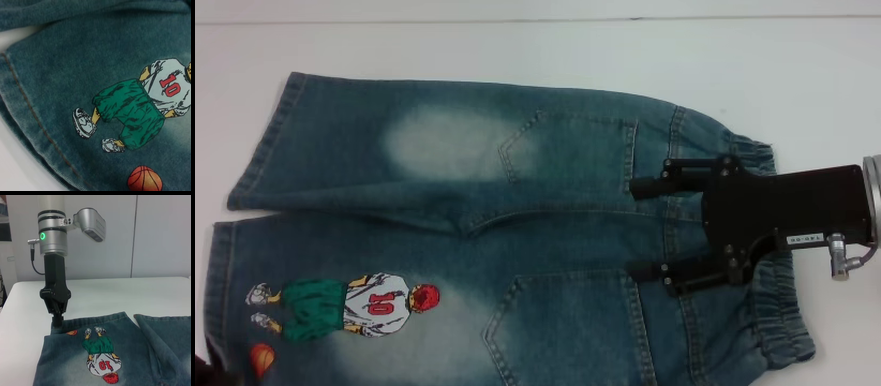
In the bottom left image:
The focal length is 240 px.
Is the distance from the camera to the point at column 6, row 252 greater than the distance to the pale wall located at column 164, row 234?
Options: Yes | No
Yes
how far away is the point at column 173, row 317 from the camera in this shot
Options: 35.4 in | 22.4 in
22.4 in
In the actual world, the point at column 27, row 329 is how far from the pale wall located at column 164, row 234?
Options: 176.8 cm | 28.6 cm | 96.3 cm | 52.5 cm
52.5 cm
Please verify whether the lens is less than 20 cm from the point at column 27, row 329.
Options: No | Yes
No
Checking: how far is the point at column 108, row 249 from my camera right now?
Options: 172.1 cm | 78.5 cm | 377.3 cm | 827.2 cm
78.5 cm
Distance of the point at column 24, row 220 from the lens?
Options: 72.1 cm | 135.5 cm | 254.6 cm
72.1 cm
